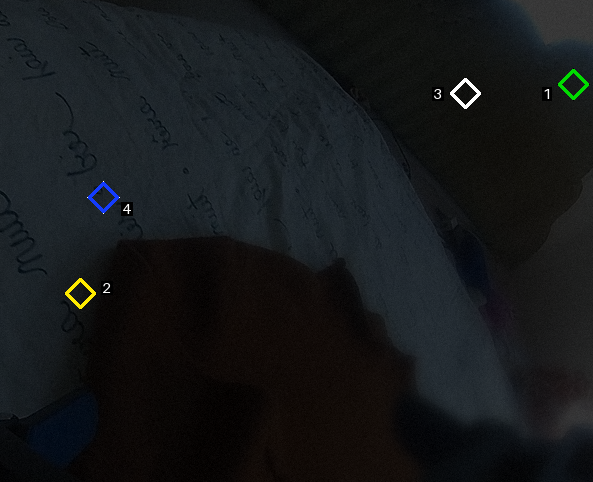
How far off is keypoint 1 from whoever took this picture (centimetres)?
118.9

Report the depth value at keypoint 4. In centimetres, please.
23.0

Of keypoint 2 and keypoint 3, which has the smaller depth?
keypoint 2

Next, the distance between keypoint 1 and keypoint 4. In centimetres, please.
147.5

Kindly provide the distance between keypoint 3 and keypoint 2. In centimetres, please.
123.4

